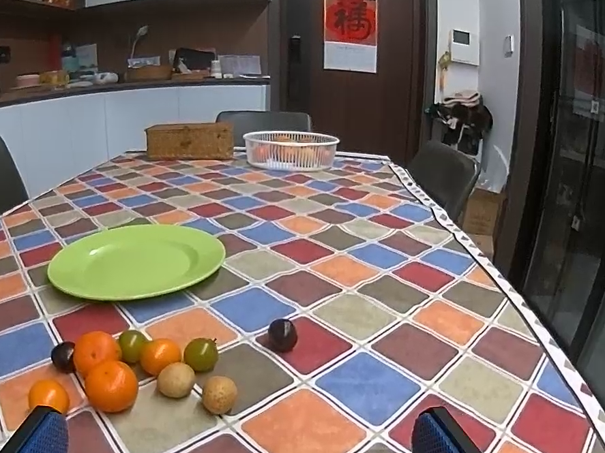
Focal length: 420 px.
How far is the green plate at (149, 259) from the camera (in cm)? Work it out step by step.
Physical span ≈ 21.9 cm
Edges: (47, 273), (224, 251)
Apparent span = √((224 − 47)² + (273 − 251)²) = 178 px
Depth = focal length × physical span ÷ apparent span = 420 × 21.9 ÷ 178 = 51.7 cm
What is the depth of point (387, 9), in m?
2.063
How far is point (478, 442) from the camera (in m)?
0.258
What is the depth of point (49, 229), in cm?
66.5
